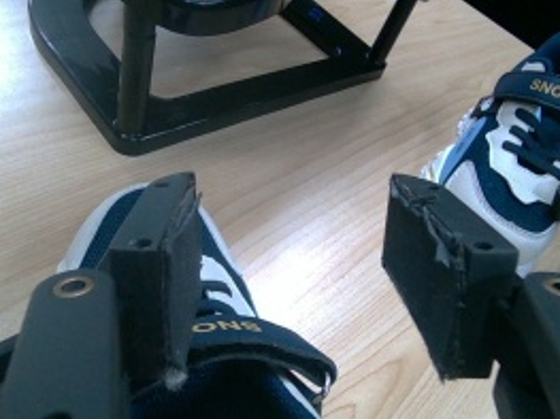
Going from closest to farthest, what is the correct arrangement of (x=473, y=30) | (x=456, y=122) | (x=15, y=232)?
(x=15, y=232), (x=456, y=122), (x=473, y=30)

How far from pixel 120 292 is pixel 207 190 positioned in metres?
0.205

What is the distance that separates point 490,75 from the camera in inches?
20.10

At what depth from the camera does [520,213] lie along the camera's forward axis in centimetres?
28.6

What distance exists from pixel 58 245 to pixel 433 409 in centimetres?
20.6

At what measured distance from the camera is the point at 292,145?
0.331 metres

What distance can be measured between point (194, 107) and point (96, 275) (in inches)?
9.61

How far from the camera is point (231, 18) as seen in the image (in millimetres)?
226

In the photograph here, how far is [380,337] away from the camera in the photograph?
25.2 centimetres

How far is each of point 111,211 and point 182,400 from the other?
9.3 centimetres

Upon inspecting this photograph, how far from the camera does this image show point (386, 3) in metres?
0.546

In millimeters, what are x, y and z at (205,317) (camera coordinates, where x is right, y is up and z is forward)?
(-20, -28, 120)

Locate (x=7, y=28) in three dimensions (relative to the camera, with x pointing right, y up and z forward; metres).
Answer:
(-0.189, 0.126, 0.314)

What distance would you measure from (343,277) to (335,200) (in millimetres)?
59

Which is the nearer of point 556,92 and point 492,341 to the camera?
point 492,341

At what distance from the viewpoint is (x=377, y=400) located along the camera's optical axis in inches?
8.95

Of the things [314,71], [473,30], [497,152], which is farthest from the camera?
[473,30]

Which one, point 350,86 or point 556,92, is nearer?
point 556,92

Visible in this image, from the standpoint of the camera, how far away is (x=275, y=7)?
0.803 feet

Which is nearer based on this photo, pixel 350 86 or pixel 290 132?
pixel 290 132

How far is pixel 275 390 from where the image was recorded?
4.84 inches

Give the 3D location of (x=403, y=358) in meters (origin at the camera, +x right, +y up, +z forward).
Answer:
(0.066, -0.080, 0.248)

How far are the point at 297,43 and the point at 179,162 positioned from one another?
0.199 m
